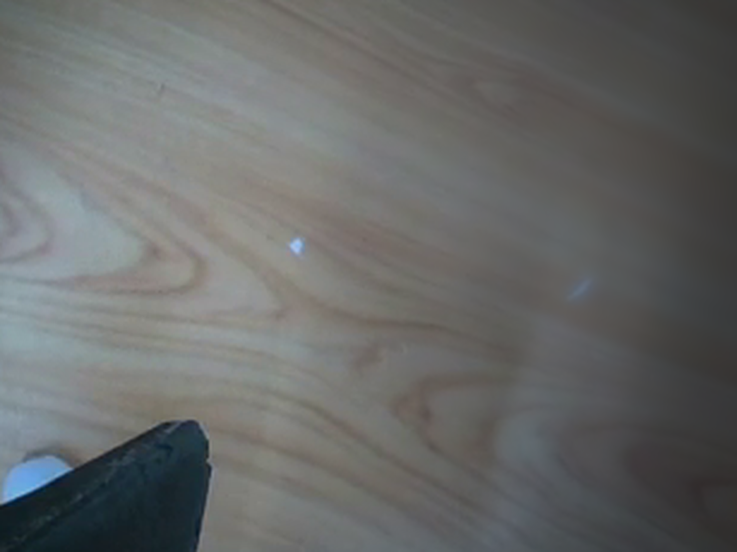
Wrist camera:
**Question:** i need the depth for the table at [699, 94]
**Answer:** The camera sees the table at [699, 94] at a depth of 21.6 centimetres.

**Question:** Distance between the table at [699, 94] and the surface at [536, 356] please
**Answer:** The surface at [536, 356] lies at a distance from the table at [699, 94] of about 7.3 centimetres.

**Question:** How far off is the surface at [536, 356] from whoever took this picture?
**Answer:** By my estimate, the surface at [536, 356] is 20.8 centimetres from the camera.

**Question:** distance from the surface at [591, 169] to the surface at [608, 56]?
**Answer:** The surface at [591, 169] and the surface at [608, 56] are 2.6 centimetres apart.

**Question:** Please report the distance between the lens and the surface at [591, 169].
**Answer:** The camera is separated from the surface at [591, 169] by 21.1 centimetres.

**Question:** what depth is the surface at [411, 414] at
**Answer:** The surface at [411, 414] is at a depth of 20.3 centimetres.

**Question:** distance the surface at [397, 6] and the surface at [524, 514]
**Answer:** The 3D distance between the surface at [397, 6] and the surface at [524, 514] comes to 11.5 centimetres.

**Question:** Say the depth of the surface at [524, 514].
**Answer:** The surface at [524, 514] lies at roughly 20.7 centimetres from the camera.

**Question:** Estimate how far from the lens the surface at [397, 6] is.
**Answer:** The surface at [397, 6] sits 20.4 centimetres from the camera.

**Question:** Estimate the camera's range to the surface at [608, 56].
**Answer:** The range from the camera to the surface at [608, 56] is 21.2 centimetres.

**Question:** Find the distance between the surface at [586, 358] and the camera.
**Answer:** From where the picture was taken, the surface at [586, 358] is about 21.0 centimetres away.

